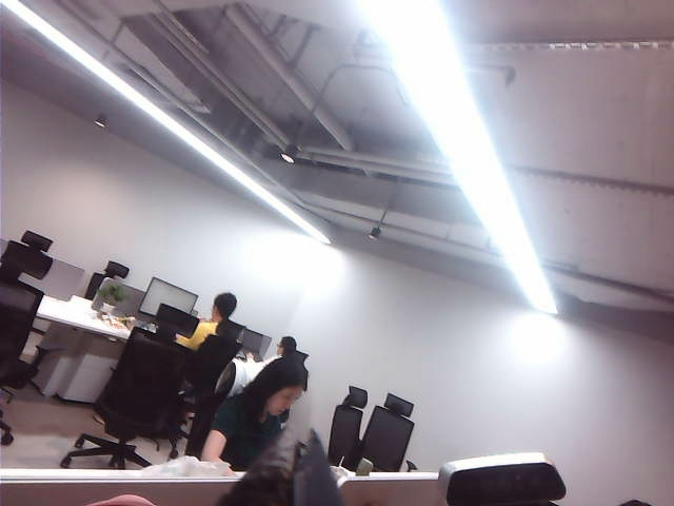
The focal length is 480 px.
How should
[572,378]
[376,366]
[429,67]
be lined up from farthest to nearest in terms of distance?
[376,366] > [572,378] > [429,67]

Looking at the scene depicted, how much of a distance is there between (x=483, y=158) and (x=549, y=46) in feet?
3.31

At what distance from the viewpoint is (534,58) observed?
195.3 cm

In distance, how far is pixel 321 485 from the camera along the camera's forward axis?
78 mm

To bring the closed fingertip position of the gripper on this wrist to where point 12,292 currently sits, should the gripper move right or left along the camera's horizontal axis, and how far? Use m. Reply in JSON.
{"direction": "left", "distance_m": 2.046}

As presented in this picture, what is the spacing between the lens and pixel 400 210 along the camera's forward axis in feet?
17.27

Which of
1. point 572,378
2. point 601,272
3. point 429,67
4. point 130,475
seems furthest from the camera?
point 572,378

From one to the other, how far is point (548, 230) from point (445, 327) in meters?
2.06

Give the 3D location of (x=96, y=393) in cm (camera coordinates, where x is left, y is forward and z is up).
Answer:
(215.5, 414.9, -120.2)

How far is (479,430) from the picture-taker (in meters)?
4.63

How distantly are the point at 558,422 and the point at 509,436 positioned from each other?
0.47 meters

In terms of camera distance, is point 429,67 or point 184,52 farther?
point 184,52

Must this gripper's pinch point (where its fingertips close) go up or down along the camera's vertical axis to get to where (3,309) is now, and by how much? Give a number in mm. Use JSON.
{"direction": "down", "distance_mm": 297}

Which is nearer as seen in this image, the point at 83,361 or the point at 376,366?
the point at 83,361

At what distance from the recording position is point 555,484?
28.3cm

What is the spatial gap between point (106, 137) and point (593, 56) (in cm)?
530.2

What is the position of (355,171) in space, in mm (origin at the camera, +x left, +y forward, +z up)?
(-115, 5857, 1020)

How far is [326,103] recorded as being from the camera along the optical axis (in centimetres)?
450.8

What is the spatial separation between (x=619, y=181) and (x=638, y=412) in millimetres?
2654

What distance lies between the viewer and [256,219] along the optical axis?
6559 mm

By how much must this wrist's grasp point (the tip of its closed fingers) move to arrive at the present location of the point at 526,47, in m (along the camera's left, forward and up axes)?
(-0.722, 1.810, 0.856)

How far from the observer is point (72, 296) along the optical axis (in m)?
4.10

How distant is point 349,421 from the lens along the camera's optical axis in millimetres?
3723

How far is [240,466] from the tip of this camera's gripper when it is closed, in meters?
2.09

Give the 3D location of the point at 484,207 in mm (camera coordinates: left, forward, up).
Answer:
(-993, 3421, 338)

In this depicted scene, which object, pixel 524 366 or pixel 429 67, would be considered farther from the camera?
pixel 524 366

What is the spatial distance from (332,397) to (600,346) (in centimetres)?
283.0
